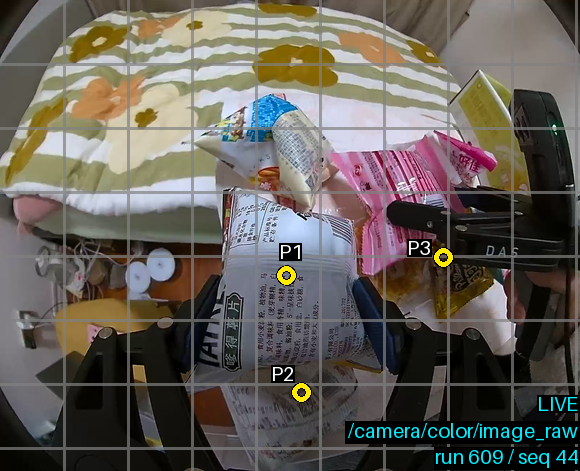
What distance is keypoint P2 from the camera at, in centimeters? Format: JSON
{"value_cm": 11.8}
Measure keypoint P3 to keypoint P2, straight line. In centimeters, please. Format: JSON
{"value_cm": 18.3}
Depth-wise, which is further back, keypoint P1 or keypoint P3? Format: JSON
{"value": "keypoint P3"}
